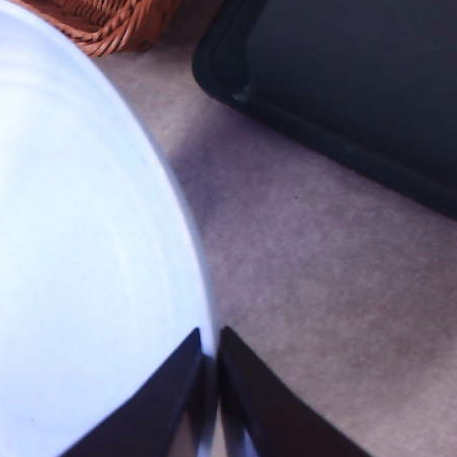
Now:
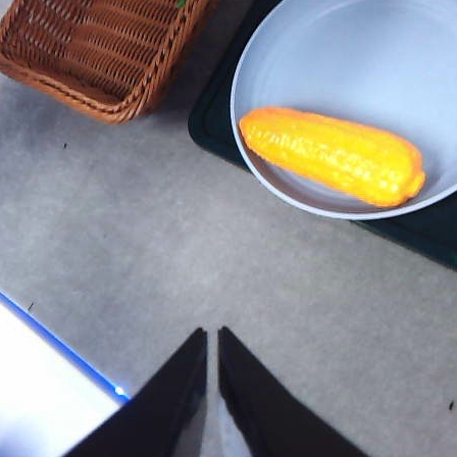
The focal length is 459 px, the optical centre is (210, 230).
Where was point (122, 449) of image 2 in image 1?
on the gripper
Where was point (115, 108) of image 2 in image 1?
[95, 36]
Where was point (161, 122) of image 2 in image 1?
[160, 62]
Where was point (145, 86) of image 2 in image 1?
[134, 5]
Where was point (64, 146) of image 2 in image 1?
hidden
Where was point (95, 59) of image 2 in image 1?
out of view
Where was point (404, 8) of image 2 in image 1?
out of view
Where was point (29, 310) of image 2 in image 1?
out of view
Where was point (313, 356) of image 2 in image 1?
[339, 368]
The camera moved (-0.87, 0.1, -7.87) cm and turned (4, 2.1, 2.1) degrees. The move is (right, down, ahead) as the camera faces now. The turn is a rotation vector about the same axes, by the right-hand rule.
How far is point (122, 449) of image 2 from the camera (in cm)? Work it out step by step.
In image 1: it moves with the camera, so can't triangulate
Depth by eye ≈ 6.9 cm
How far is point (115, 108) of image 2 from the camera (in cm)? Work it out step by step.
In image 1: (95, 36)
Lens distortion: small
Corrected for the turn = (95, 36) rotated by (-4, -2.1, -2.1) degrees = (74, 76)
Shift in x = 74 - 115 = -41 px
Pixels from centre = 74 - 210 = -136 px
Depth = (focal length × move right - pixels from centre × move ahead) / shift = (459 × (-0.87) - (-136) × (-7.87)) / (-41) = (-399.33 - 1070.32) / (-41) = -1469.65 / (-41) = 35.8 cm
